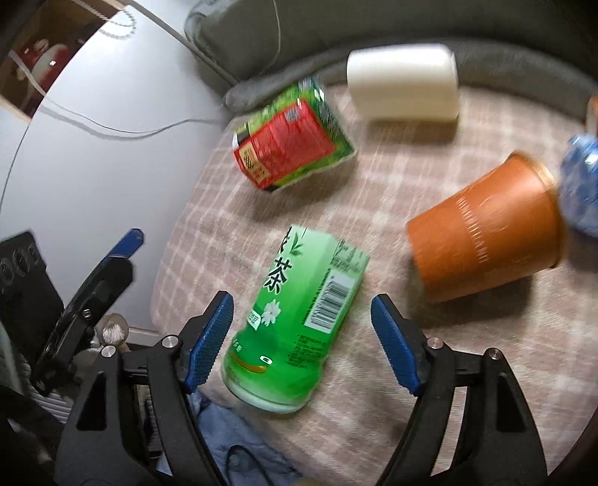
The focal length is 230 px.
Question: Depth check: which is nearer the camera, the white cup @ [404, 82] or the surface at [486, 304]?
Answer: the surface at [486, 304]

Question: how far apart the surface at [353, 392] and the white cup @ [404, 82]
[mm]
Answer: roughly 238 millimeters

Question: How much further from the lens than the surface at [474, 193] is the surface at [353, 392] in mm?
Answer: roughly 44 millimeters

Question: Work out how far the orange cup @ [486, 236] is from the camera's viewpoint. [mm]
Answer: roughly 79 millimeters

